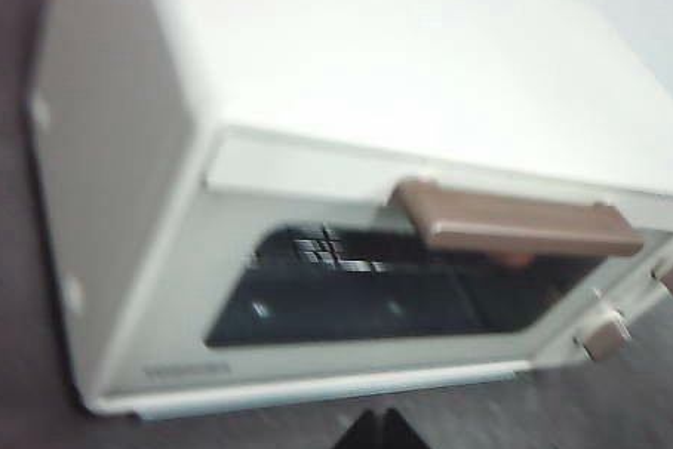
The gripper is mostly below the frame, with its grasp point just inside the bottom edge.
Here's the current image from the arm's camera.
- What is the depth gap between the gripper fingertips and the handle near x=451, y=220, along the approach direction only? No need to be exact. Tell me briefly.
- 13 centimetres more.
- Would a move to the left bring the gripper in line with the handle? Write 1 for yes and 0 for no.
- 0
